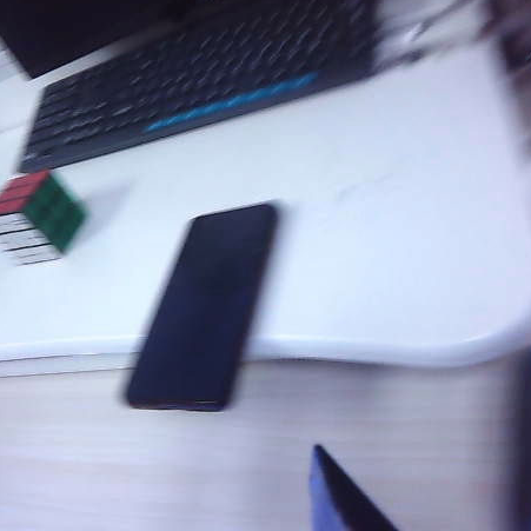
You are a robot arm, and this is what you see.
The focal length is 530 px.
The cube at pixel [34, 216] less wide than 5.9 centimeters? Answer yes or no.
no
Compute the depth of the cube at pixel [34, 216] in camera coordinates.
approx. 44.8 centimeters
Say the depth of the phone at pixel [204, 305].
approx. 32.0 centimeters
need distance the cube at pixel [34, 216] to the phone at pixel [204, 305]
approx. 19.9 centimeters
